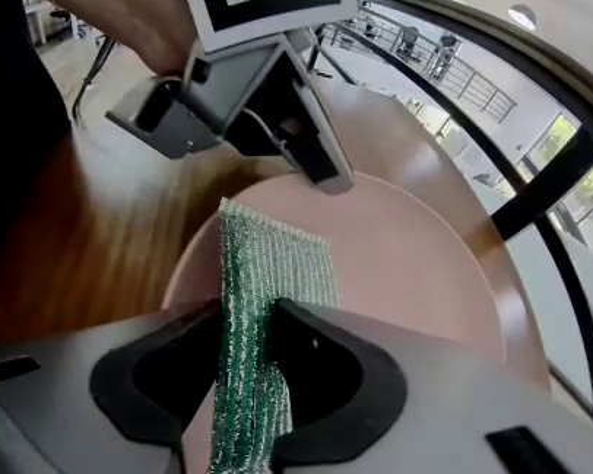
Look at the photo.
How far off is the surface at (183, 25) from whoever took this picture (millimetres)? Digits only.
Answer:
66
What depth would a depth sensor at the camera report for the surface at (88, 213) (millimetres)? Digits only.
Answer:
126
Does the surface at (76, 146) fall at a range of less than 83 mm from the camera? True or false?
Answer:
false
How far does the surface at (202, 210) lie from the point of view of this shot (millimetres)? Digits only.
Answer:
166
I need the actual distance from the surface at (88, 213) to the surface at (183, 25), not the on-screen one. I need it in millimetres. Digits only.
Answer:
156
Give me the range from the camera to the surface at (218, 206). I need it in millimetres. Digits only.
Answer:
173
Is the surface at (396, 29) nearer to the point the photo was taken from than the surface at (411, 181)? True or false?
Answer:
false
